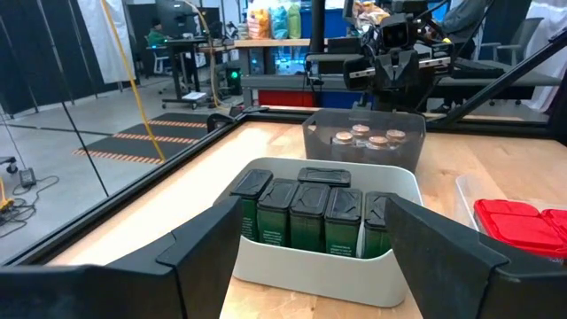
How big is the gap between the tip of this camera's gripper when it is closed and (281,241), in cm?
19.0

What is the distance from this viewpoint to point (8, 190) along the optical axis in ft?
7.745

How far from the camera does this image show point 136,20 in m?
4.060

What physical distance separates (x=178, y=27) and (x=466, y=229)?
4.489 m

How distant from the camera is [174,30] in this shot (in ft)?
12.754

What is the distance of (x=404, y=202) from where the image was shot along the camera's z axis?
0.096m

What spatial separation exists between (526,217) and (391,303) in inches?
5.79

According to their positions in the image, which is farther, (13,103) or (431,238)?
(13,103)

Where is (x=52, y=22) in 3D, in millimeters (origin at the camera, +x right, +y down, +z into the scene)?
(-2984, -1787, 3631)

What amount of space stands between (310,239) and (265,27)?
90.55 inches

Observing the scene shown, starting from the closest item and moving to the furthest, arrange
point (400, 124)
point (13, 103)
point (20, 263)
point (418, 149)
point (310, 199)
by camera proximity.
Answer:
1. point (310, 199)
2. point (20, 263)
3. point (418, 149)
4. point (400, 124)
5. point (13, 103)

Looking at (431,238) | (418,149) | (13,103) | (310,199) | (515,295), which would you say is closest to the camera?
(515,295)

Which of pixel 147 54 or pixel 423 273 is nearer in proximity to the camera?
pixel 423 273

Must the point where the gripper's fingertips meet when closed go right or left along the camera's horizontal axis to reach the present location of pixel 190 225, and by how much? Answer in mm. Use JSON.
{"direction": "left", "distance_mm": 36}

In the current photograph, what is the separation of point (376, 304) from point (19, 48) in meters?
4.819

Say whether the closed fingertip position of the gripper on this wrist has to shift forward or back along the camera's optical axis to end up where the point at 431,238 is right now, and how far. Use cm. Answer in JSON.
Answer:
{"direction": "back", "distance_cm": 3.3}

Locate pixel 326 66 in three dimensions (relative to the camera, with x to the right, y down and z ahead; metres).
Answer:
(0.168, -0.399, 1.187)

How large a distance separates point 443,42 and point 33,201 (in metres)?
2.852

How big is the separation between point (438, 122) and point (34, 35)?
4.696 metres

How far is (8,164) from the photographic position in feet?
9.246

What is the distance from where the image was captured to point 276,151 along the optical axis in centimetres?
64.4

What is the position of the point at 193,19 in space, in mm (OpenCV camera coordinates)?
(-1254, -1932, 3869)

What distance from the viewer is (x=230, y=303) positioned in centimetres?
28.2

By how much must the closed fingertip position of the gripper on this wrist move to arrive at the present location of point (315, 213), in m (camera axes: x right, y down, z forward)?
(0.018, 0.028, 0.157)

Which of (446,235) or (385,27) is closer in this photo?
(446,235)

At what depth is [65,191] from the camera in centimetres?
229.6

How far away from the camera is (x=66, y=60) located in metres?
3.852
